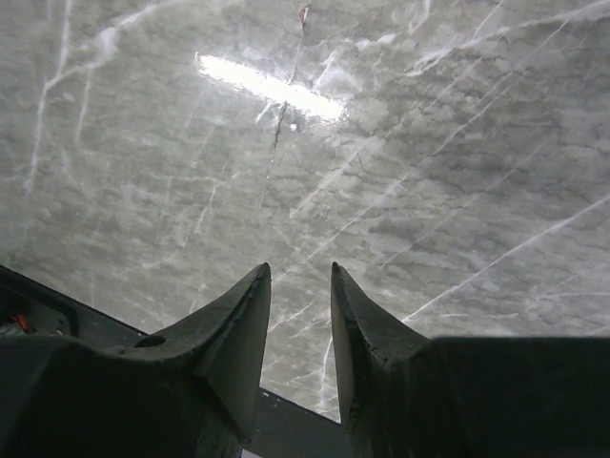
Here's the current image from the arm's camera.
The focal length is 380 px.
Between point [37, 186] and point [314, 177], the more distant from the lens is point [37, 186].
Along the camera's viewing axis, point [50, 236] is 331 mm out.
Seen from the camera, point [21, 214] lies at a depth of 327 mm.
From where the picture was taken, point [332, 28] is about 180 mm away.
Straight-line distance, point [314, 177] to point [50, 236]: 260 mm.
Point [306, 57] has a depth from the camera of 190 mm.
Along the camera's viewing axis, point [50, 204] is 309 mm out.
